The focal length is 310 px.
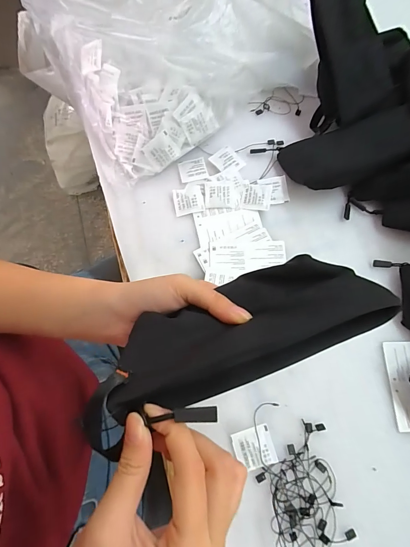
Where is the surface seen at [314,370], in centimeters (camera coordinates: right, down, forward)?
(13.1, 11.6, 37.6)

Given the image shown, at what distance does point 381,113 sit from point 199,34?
270mm

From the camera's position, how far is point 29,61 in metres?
0.944

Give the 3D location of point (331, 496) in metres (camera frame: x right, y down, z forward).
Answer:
(0.134, 0.238, 0.333)

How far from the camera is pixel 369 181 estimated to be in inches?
16.95

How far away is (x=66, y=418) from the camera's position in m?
0.292

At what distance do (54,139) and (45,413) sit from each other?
3.791 feet

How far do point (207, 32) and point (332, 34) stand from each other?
19.9cm

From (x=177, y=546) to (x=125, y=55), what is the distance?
0.529 metres

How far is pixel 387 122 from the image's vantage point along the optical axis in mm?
439

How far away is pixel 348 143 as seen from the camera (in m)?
0.436

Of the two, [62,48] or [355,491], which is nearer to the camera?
[355,491]

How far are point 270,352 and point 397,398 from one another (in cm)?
26.8

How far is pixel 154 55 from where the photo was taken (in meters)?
0.425

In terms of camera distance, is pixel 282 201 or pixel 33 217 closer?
pixel 282 201

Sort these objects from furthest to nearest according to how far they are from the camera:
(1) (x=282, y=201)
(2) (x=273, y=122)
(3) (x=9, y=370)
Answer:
(2) (x=273, y=122), (1) (x=282, y=201), (3) (x=9, y=370)

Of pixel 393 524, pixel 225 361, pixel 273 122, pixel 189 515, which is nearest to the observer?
pixel 189 515

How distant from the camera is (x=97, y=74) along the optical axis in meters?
0.445

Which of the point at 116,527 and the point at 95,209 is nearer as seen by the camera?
the point at 116,527

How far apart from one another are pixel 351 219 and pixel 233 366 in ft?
1.109

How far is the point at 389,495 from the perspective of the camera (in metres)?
0.338

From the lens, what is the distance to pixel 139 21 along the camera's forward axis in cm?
40.8

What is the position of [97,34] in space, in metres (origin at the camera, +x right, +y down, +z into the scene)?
(-0.154, -0.343, 0.449)
